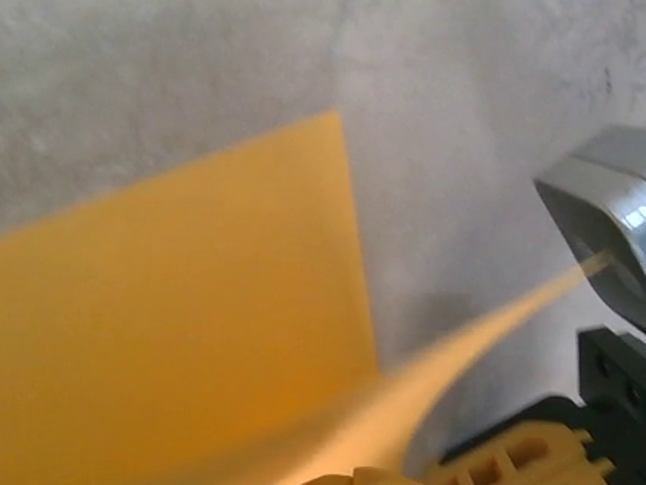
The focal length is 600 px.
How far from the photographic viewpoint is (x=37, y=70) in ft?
0.238

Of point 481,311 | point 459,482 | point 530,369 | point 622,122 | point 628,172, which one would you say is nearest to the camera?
point 628,172

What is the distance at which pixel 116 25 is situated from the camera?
79 mm

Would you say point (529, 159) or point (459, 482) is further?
point (529, 159)

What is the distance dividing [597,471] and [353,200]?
0.079 m

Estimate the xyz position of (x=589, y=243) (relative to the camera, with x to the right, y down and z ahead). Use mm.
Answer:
(57, 0, 128)

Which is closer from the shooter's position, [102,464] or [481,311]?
[102,464]

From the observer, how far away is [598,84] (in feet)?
0.699

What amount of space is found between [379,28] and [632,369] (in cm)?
10.7

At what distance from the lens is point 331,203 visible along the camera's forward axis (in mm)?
115

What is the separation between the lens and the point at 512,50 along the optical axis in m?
0.161

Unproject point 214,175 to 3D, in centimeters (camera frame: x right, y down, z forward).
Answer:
(-1.7, -1.0, 9.3)

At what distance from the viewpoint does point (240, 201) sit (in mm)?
98

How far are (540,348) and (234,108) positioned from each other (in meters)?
0.157

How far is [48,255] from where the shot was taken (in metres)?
0.076

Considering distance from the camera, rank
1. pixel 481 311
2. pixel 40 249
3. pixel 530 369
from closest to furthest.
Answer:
1. pixel 40 249
2. pixel 481 311
3. pixel 530 369

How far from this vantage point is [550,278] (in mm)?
206

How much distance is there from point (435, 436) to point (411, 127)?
83 millimetres

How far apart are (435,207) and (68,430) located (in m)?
0.093

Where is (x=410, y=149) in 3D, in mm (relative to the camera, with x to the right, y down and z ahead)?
(19, -20, 132)

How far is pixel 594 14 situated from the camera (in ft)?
0.658

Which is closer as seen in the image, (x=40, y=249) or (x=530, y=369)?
(x=40, y=249)
